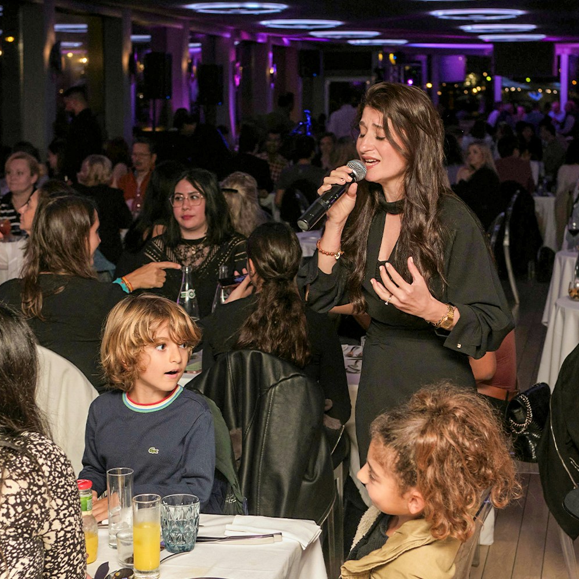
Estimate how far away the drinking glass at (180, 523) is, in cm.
195.6
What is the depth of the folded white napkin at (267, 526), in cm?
213.1
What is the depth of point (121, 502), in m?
2.029
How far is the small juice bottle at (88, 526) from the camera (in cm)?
194.8
